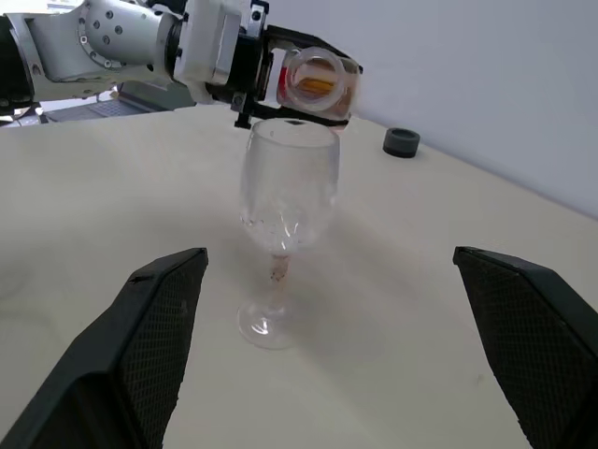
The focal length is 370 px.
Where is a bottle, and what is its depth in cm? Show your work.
Pixel: (319, 81)
Edge pixels: (281, 71), (356, 92)
Apparent size = √((356 - 281)² + (92 - 71)²) = 78 px
True size ≈ 5.5 cm
Distance from the camera = focal length · true size / apparent size = 370 · 5.5 / 78 = 26.1 cm
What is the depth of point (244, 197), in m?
0.243
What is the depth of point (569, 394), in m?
0.062
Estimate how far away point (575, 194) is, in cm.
56.9
